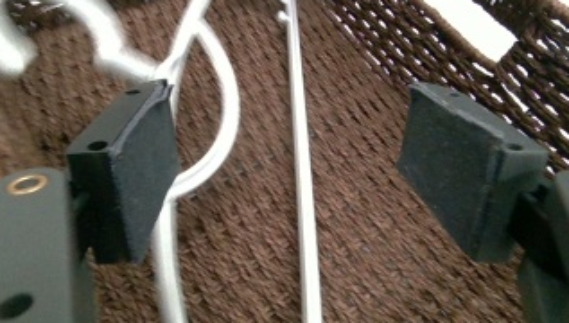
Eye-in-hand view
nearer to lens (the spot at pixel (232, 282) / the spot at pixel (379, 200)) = the spot at pixel (232, 282)
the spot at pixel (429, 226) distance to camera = 25.9 centimetres
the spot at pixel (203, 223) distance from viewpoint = 22.8 centimetres
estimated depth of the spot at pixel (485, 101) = 25.6 centimetres
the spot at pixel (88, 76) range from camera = 26.0 centimetres
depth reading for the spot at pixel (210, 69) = 28.5 centimetres
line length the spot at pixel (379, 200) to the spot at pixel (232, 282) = 11.0 centimetres
